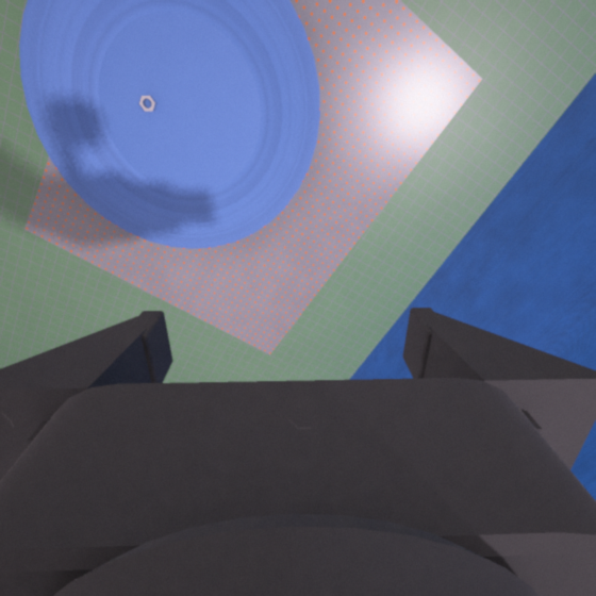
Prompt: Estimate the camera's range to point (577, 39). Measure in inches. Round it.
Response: 13

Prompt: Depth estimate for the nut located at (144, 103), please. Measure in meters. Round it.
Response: 0.34

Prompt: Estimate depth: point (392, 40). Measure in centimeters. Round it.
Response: 32

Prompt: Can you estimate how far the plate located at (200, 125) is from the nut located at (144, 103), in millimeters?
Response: 54

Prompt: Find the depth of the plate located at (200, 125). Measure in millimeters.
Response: 348

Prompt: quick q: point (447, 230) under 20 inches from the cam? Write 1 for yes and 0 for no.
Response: 1

